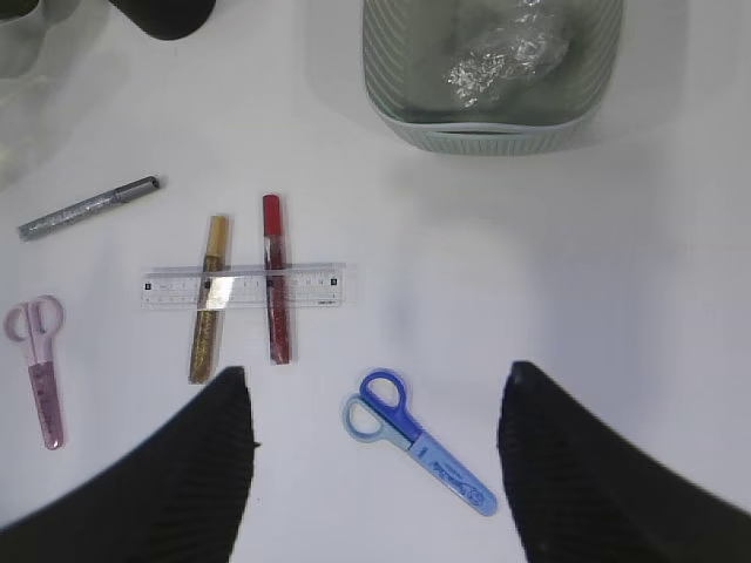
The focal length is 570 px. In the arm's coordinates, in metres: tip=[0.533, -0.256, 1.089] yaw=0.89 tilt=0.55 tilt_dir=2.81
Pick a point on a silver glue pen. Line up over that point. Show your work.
Silver glue pen: pixel (119, 196)
Going straight down, the gripper lands at: (450, 328)
Gap right in the picture ~ -0.269 m
Gap up in the picture ~ 0.109 m
Picture right, in the arm's axes = (cos(yaw), sin(yaw)) = (cos(0.89), sin(0.89)) = (0.629, 0.777)
Picture up, in the arm's axes = (-sin(yaw), cos(yaw)) = (-0.777, 0.629)
Move = gap right * picture right + gap up * picture up = -0.269 * (0.629, 0.777) + 0.109 * (-0.777, 0.629) = (-0.254, -0.140) m
Target = tip + move = (0.533, -0.256) + (-0.254, -0.140) = (0.279, -0.396) m
Distance to move = sqrt((-0.254)**2 + (-0.140)**2) = 0.290 m
Lined up already (within 0.02 m)? 0.290 >= 0.02, so no
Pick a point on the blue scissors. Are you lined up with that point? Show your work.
Blue scissors: pixel (400, 428)
Going straight down, the gripper lands at: (450, 328)
Gap right in the picture ~ -0.036 m
Gap up in the picture ~ -0.070 m
Picture right, in the arm's axes = (cos(yaw), sin(yaw)) = (cos(0.89), sin(0.89)) = (0.629, 0.777)
Picture up, in the arm's axes = (-sin(yaw), cos(yaw)) = (-0.777, 0.629)
Move = gap right * picture right + gap up * picture up = -0.036 * (0.629, 0.777) + (-0.070) * (-0.777, 0.629) = (0.032, -0.072) m
Target = tip + move = (0.533, -0.256) + (0.032, -0.072) = (0.565, -0.328) m
Distance to move = sqrt(0.032**2 + (-0.072)**2) = 0.079 m
Lined up (within 0.02 m)? 0.079 >= 0.02, so no
